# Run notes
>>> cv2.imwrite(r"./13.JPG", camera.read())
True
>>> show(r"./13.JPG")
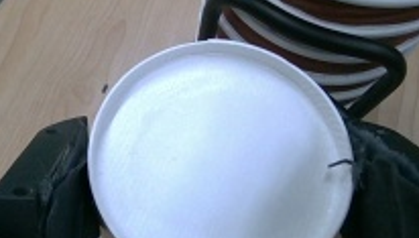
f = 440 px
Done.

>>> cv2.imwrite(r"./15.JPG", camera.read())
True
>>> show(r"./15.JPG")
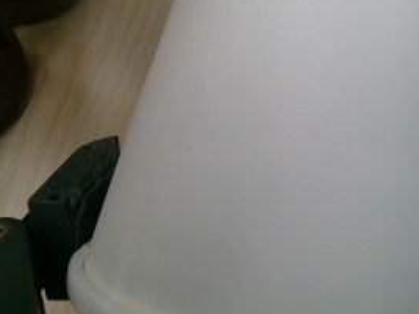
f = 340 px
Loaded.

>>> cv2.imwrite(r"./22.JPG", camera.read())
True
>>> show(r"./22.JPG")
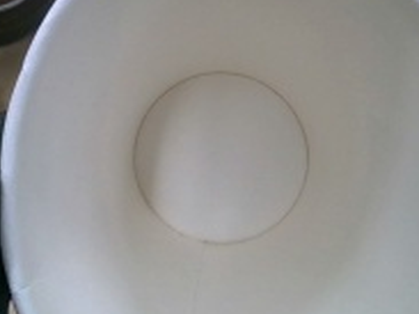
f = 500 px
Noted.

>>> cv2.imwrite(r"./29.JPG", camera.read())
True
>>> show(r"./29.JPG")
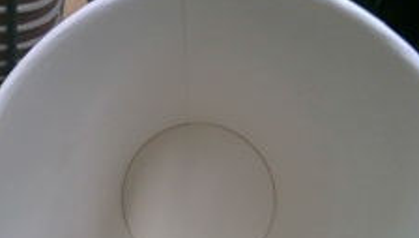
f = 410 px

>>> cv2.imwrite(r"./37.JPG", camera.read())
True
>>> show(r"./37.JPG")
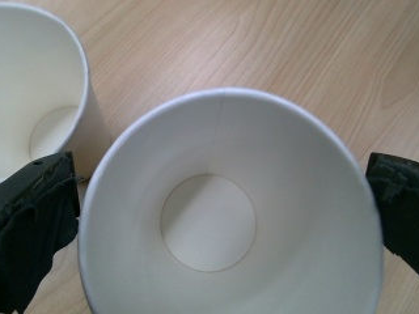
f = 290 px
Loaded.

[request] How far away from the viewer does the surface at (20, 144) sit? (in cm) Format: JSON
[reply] {"value_cm": 17.4}
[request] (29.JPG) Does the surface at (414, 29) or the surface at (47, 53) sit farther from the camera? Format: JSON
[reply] {"value": "surface at (414, 29)"}
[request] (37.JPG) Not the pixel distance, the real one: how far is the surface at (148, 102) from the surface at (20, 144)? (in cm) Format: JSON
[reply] {"value_cm": 8.9}
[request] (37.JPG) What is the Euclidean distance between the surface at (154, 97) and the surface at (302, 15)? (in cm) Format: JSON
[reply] {"value_cm": 13.8}
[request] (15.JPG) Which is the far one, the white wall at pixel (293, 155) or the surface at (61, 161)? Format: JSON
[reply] {"value": "surface at (61, 161)"}
